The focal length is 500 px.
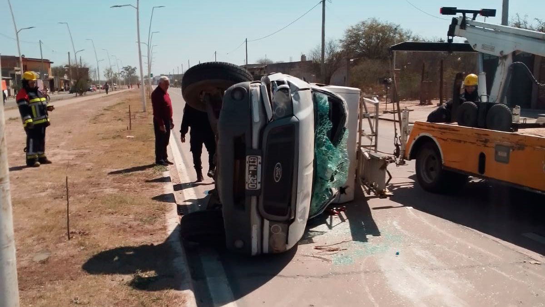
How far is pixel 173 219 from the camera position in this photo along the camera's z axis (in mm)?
6172

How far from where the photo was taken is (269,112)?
15.0 ft

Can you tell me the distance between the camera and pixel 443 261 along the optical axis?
5043 millimetres

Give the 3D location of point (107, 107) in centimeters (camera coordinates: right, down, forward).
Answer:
(-1165, -324, 3497)

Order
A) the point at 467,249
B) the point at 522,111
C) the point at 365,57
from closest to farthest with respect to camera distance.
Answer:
the point at 467,249 → the point at 522,111 → the point at 365,57

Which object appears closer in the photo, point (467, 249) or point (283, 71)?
point (467, 249)

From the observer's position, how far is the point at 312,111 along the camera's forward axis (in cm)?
502

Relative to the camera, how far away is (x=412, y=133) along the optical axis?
26.9 feet

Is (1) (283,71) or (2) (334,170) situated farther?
(1) (283,71)

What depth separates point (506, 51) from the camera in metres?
7.94

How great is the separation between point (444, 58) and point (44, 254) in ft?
120

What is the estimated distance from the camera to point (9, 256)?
2.96 m

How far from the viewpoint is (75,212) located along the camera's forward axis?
253 inches

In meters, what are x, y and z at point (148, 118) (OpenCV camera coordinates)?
(-6.04, -1.71, 24.20)

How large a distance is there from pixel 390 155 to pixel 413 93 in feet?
92.5

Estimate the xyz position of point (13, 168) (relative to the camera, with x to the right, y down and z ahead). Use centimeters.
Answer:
(-506, 30, 968)

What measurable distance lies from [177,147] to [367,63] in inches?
1272

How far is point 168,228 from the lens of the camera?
5.83m

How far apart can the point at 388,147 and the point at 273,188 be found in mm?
8962

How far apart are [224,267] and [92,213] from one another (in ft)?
7.84

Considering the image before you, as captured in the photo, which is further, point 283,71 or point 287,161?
point 283,71

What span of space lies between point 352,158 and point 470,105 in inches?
73.8

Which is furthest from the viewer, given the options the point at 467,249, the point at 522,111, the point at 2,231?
the point at 522,111
